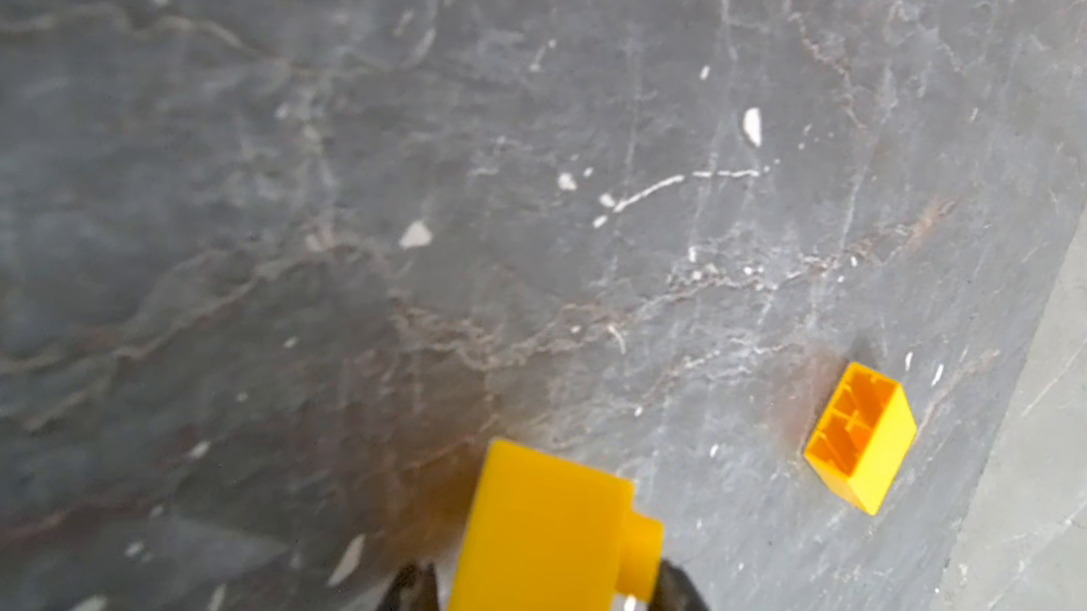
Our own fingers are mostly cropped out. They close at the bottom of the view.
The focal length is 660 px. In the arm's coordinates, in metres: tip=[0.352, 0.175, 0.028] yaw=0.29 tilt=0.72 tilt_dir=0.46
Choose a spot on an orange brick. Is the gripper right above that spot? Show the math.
Orange brick: at (536, 609)
Where the gripper would land: (556, 595)
Error right in the image ≈ -0.009 m
Error up in the image ≈ 0.011 m (measured in the arm's xy plane; from this camera angle, the point appears below the landing spot)
Image right, in the arm's axes = (cos(yaw), sin(yaw)) = (cos(0.29), sin(0.29)) = (0.958, 0.286)
Image up, in the arm's axes = (-sin(yaw), cos(yaw)) = (-0.286, 0.958)
Move = error right × image right + error up × image up = -0.009 × (0.958, 0.286) + 0.011 × (-0.286, 0.958) = (-0.012, 0.008) m
New position = tip + move = (0.352, 0.175) + (-0.012, 0.008) = (0.340, 0.183) m
Length of the move = √((-0.012)² + 0.008²) = 0.014 m
Lined up (within 0.02 m)? 0.014 < 0.02, so yes
